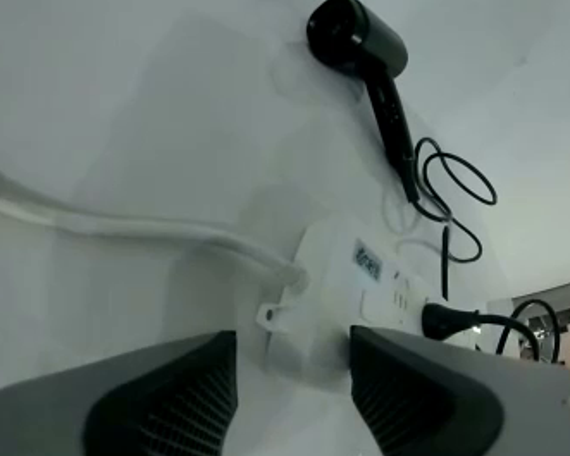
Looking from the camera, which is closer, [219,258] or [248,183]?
[219,258]

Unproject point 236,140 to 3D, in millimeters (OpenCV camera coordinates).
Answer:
(-29, -52, 146)

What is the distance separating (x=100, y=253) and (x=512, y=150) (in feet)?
2.245

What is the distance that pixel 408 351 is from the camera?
72 millimetres

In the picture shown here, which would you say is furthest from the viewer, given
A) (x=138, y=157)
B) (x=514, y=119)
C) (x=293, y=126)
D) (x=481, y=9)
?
(x=514, y=119)

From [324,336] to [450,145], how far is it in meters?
0.536

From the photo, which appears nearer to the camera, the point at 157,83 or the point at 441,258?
the point at 157,83

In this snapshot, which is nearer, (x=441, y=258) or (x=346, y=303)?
(x=346, y=303)

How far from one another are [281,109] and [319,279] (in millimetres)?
130

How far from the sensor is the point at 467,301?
31.6 centimetres

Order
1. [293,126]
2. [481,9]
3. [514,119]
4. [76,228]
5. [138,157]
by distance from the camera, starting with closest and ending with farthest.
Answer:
[76,228] → [138,157] → [293,126] → [481,9] → [514,119]

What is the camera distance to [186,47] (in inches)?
5.52

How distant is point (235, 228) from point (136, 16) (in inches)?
5.97

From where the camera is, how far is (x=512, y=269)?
780mm

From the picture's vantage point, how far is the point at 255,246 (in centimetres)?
12.8

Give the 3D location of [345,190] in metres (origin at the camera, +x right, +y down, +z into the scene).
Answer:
(0.047, -0.029, 0.196)

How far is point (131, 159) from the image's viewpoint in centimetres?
10.6

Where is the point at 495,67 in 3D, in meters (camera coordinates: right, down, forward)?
(0.347, -0.258, 0.307)

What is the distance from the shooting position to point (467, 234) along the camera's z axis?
15.15 inches

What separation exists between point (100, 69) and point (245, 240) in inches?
4.63

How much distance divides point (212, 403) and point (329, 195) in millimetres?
144

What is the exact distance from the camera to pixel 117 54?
0.111 metres

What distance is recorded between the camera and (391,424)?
69mm
